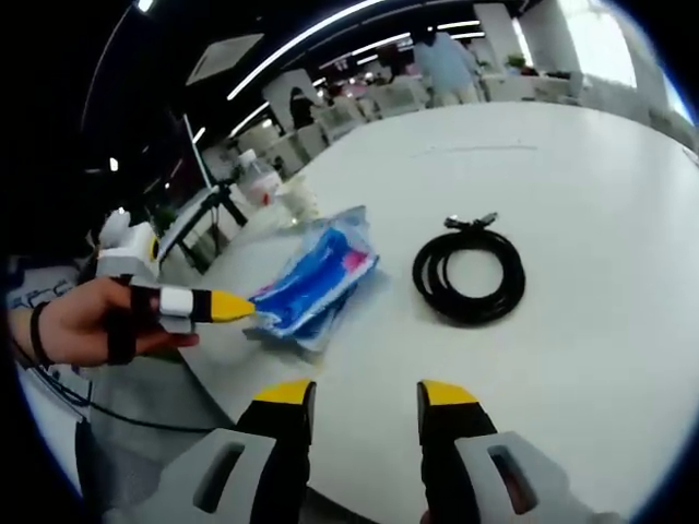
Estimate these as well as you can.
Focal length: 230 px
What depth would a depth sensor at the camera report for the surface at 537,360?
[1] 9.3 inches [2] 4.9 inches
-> [2]
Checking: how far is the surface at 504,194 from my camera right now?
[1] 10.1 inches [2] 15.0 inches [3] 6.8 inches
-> [1]
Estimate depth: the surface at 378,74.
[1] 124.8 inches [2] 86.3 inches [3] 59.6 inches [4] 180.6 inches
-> [2]
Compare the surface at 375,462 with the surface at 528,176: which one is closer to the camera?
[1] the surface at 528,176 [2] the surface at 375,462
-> [2]
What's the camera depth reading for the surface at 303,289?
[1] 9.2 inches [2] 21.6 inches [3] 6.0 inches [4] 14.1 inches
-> [1]
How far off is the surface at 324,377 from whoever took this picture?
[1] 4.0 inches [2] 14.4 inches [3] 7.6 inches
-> [3]
